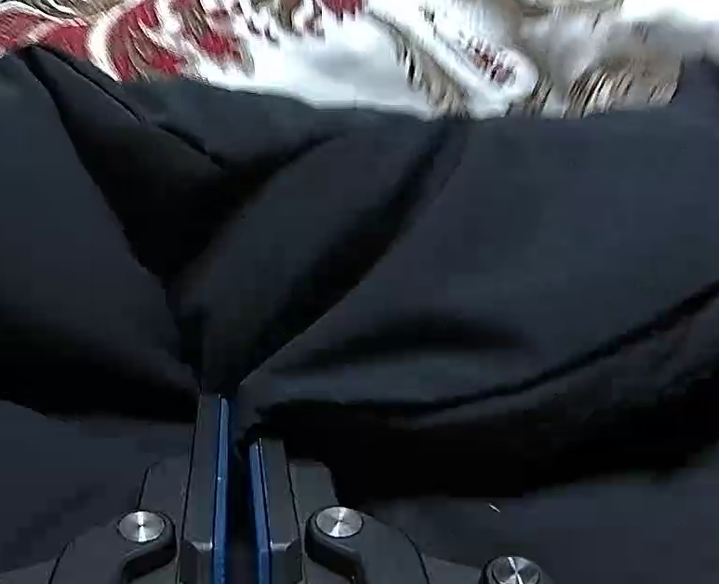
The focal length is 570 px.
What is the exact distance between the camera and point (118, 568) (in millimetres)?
65

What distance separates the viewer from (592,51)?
25.9cm

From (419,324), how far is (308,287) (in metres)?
0.024

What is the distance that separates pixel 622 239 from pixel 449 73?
0.419 ft

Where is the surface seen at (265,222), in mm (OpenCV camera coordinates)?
(-20, -15, 119)

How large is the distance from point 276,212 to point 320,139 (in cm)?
2.3

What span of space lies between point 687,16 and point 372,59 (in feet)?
0.650

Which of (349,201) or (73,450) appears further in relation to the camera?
(349,201)

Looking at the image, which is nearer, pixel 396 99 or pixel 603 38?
pixel 396 99

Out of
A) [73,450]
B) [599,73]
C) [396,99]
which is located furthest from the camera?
[599,73]

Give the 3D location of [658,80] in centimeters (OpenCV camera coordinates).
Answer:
(15.8, -10.2, 25.0)

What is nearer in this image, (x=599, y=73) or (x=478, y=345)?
(x=478, y=345)

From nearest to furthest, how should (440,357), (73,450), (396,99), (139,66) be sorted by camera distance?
1. (73,450)
2. (440,357)
3. (139,66)
4. (396,99)

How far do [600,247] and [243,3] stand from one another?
152 millimetres

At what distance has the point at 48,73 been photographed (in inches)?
4.68

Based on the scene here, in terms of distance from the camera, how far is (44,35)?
0.160m

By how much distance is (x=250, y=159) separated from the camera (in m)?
0.123

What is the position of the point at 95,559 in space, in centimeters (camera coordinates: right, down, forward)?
(-3.4, 3.7, 6.6)

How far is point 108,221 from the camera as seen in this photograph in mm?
110

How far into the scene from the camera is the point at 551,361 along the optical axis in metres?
0.120

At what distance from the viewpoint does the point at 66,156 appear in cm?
11.1

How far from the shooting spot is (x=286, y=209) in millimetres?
120

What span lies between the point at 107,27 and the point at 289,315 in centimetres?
13.0
